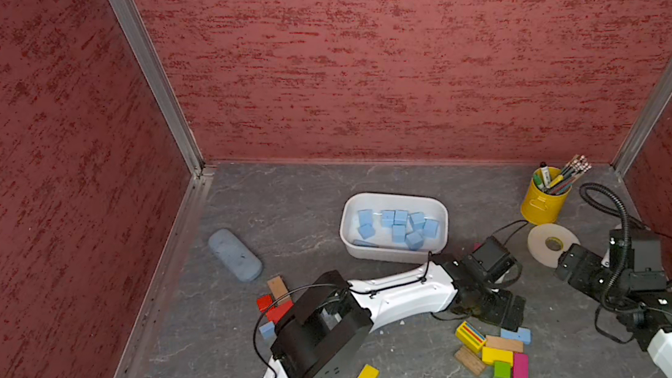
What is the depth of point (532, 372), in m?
0.879
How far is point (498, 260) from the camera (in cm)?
72.7
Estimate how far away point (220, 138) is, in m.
1.197
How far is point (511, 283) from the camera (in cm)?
76.8
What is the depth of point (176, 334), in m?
0.923
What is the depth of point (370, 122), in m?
1.143
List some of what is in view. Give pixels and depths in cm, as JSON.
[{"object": "magenta long block", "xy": [520, 361], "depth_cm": 88.1}, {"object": "pens in can", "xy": [577, 167], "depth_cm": 99.5}, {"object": "green cube block", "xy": [502, 369], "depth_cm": 85.1}, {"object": "brown wooden block", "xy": [473, 360], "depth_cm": 88.0}, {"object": "striped yellow block", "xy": [472, 338], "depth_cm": 89.4}, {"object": "yellow block right cluster", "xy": [488, 355], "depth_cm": 88.6}]
